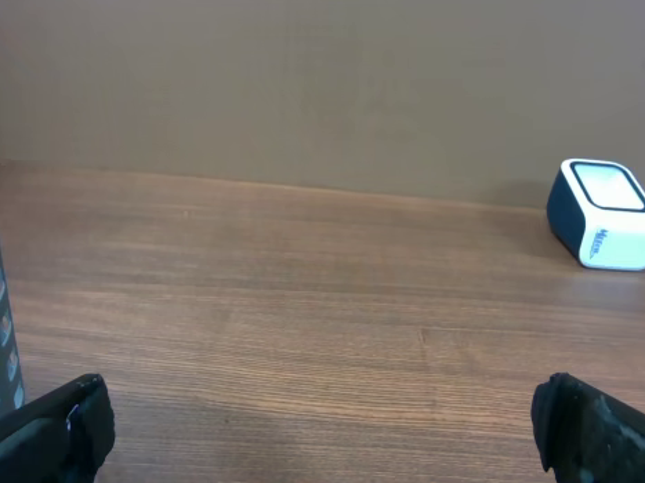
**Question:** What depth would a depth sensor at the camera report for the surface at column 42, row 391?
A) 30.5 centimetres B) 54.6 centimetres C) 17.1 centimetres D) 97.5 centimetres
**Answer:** A

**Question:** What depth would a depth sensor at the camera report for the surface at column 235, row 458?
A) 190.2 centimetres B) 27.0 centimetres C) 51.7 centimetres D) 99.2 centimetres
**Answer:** B

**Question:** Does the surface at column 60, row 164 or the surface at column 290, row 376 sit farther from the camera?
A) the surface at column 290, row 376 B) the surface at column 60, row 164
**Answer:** B

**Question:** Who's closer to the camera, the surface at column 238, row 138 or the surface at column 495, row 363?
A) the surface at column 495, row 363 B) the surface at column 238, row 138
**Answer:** A

